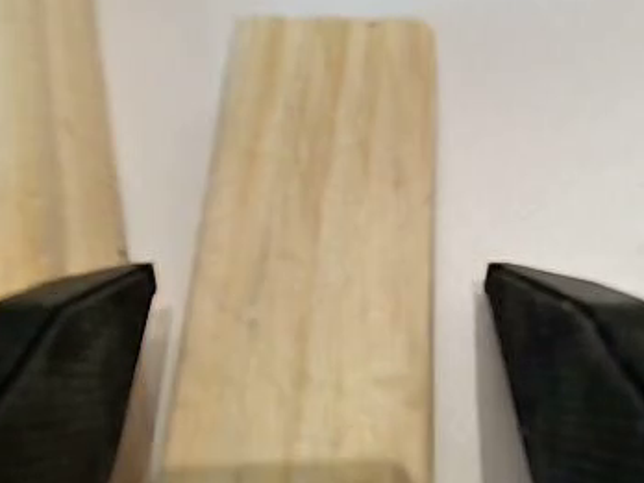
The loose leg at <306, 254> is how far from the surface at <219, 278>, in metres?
Approx. 0.016 m.
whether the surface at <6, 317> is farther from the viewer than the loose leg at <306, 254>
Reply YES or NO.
NO.
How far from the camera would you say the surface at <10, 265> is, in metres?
Approx. 0.110 m.
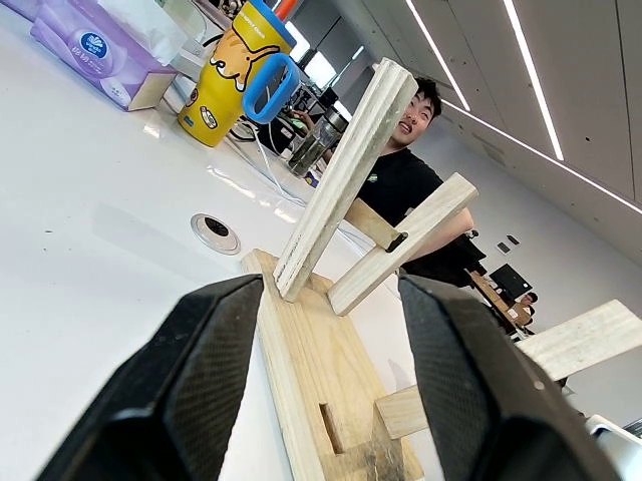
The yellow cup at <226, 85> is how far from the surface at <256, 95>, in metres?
Approx. 0.043 m.
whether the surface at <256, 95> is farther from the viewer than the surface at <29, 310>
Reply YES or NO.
YES.
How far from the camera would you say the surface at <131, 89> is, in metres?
Approx. 0.361 m.
